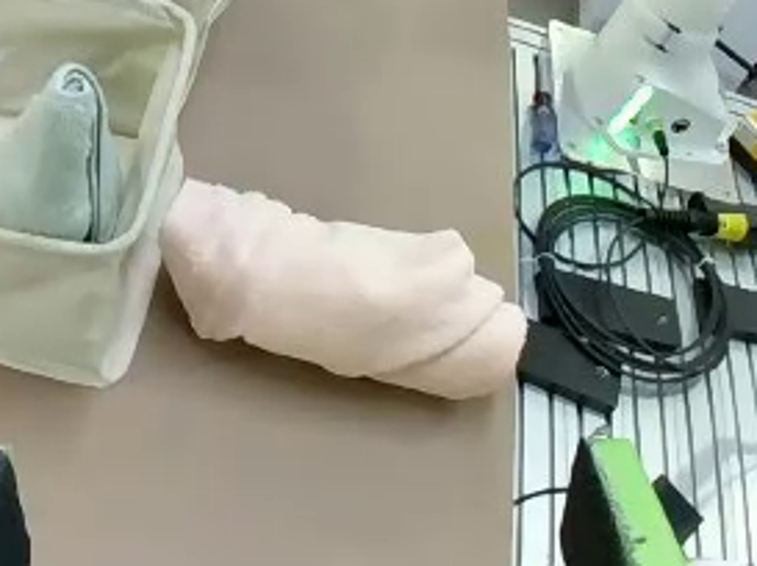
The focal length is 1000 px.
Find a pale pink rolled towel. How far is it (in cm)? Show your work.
Location: (345, 301)
Edges: (161, 252), (524, 331)
Size in the image = √((524 − 161)² + (331 − 252)²) = 371 px
Real size ≈ 23.5 cm
Distance from the camera = focal length × real size ÷ size in the image = 1000 × 23.5 ÷ 371 = 63.3 cm
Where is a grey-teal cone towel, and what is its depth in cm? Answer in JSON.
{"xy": [54, 159], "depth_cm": 50.1}
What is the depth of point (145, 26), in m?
0.665
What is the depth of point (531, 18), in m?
2.625
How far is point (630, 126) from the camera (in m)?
1.083
